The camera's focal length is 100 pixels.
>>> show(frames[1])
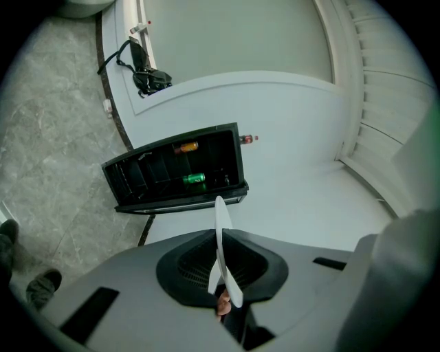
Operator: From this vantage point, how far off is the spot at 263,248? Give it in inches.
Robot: It's roughly 2.3 inches from the lens.
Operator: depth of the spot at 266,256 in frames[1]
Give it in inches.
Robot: Estimated at 2.0 inches.
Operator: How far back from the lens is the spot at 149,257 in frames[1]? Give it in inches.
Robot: The camera is 1.6 inches from the spot at 149,257 in frames[1].
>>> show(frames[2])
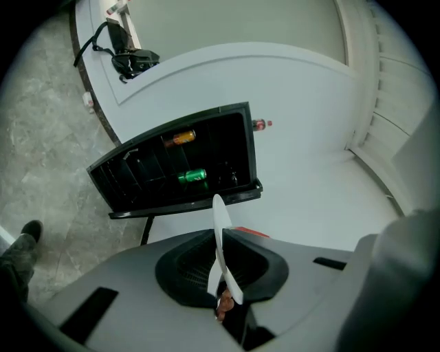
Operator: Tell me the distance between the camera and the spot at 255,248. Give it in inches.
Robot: Somewhere near 2.4 inches.
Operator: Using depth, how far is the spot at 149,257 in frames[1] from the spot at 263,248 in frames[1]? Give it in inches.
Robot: Estimated: 2.7 inches.
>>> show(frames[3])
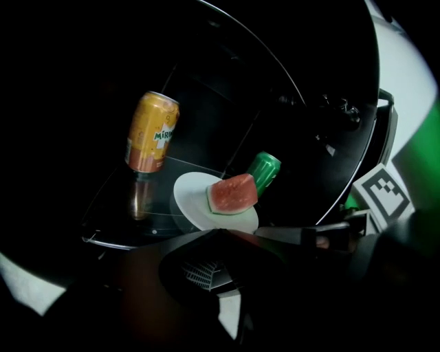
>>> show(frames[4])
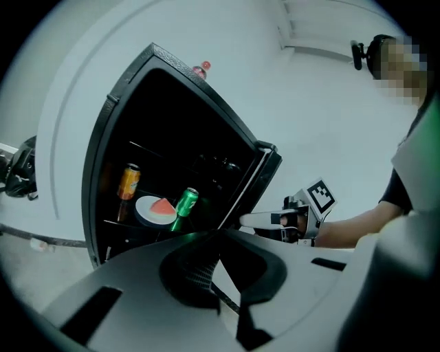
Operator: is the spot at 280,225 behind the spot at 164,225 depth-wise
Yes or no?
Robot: No.
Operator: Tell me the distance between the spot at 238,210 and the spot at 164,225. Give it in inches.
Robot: Around 10.3 inches, point to point.
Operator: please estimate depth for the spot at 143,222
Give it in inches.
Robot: I'd estimate 11.1 inches.
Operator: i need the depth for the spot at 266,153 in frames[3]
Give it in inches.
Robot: It's about 8.7 inches away.
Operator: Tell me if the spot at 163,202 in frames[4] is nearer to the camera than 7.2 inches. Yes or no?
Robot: No.
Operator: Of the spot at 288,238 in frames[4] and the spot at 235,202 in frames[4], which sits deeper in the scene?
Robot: I'd go with the spot at 235,202 in frames[4].
